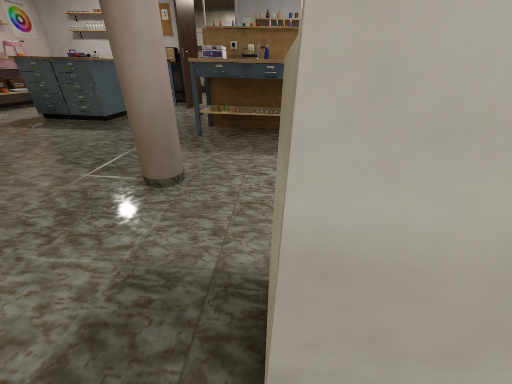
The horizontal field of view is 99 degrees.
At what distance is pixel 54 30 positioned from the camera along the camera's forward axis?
16.170 ft

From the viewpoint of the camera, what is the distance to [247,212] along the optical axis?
135.5 cm

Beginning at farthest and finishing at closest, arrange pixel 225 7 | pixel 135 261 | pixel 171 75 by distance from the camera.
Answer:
pixel 225 7 → pixel 171 75 → pixel 135 261

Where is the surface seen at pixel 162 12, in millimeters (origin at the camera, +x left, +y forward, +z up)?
(1950, 4583, 3743)

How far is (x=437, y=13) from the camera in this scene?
0.15 meters

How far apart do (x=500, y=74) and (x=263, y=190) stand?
1.45 meters

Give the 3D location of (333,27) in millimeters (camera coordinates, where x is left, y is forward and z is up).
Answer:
(-55, 155, 116)

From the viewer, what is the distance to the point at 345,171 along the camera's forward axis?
206 mm

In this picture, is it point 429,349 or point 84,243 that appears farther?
point 84,243

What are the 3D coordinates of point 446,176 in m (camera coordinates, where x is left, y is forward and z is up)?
(-0.173, 0.200, 0.014)

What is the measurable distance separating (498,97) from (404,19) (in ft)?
0.32

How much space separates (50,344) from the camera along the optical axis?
2.282ft

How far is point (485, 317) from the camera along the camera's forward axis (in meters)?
0.29

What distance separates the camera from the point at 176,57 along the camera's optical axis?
15.909ft

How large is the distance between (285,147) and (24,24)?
7.37 metres

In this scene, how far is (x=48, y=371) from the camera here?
635mm

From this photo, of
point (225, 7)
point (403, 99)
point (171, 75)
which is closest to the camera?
point (403, 99)

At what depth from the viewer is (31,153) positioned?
216.3cm

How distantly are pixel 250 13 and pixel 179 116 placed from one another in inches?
104.94

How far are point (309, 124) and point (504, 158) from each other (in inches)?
6.65

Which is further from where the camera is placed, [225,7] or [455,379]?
[225,7]

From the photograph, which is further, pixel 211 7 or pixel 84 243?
pixel 211 7

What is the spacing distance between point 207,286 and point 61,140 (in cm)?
282.0
